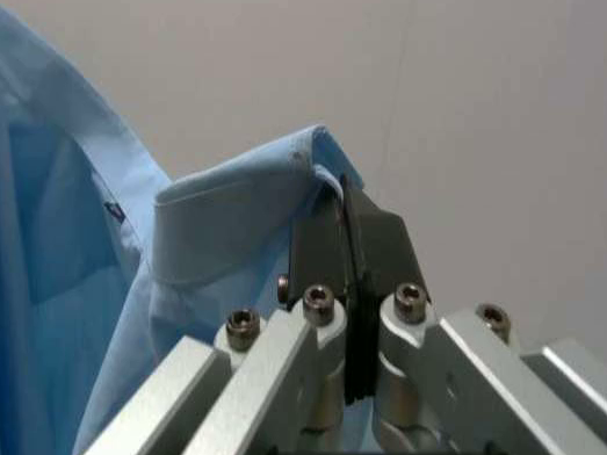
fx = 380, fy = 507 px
Prompt: Estimate the distance from the camera to the spot at pixel (395, 307). (in cm)
Response: 9.0

Prompt: Does the spot at pixel (462, 383) or the spot at pixel (335, 283) sit farther from the camera?
Response: spot at pixel (335, 283)

Prompt: distance camera the spot at pixel (413, 320)
(in cm)
Response: 8.8

Prompt: Between the spot at pixel (462, 383) and the spot at pixel (413, 320), how far is it? (in cm)
Response: 1.8

Prompt: what is distance of the spot at pixel (330, 271) to the camera
(in cm)
Response: 10.1

